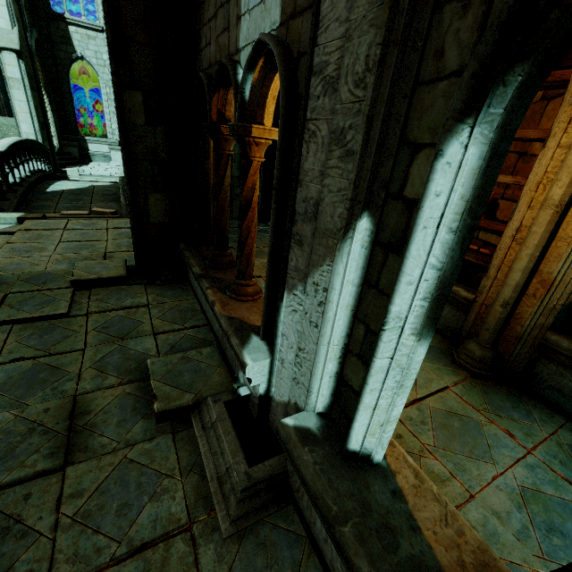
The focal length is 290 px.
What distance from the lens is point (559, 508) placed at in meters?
2.43

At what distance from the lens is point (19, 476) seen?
2152 millimetres

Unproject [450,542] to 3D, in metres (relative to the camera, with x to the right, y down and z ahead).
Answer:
(0.83, 1.29, 1.45)

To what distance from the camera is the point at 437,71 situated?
1.12 metres

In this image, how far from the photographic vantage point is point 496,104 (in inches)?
36.8

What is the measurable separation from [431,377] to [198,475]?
2936 millimetres

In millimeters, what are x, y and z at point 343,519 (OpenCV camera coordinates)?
(299, 1211, 1481)

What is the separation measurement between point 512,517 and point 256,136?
12.8ft

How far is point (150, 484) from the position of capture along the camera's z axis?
7.23ft

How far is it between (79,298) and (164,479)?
11.2 feet

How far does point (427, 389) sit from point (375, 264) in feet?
8.90

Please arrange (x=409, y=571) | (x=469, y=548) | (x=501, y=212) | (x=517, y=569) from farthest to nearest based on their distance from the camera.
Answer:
(x=501, y=212)
(x=517, y=569)
(x=469, y=548)
(x=409, y=571)

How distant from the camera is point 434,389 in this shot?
3500 mm

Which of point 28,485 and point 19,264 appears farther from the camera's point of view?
point 19,264

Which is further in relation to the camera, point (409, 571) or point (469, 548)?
point (469, 548)

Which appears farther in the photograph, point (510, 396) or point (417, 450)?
point (510, 396)

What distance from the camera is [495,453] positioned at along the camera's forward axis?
2838mm

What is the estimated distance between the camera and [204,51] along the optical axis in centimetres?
369

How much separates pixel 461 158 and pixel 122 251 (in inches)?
262

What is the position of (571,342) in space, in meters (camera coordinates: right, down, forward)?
(3.28, 0.65, 3.29)

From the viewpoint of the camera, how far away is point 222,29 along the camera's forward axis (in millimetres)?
3049

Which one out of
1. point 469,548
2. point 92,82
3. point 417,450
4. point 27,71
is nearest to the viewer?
point 469,548

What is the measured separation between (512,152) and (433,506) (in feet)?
15.1
